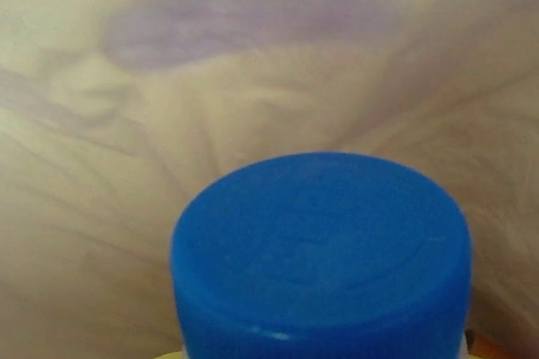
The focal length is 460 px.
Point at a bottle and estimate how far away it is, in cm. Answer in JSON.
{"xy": [322, 262], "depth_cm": 6.2}
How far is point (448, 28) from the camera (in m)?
0.107
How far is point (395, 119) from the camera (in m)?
0.157
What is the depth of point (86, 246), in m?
0.194
